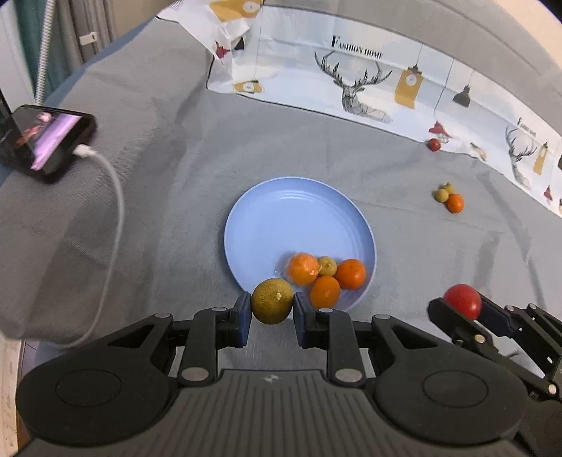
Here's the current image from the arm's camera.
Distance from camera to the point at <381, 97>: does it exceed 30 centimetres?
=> Yes.
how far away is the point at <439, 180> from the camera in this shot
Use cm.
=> Maybe 44.9 centimetres.
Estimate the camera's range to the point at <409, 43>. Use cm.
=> Around 42.5 centimetres.
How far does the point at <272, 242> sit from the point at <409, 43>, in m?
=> Best guess: 0.563 metres.
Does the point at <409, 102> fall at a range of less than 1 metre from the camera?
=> Yes.
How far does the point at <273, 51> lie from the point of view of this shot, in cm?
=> It's 49.5 centimetres away.
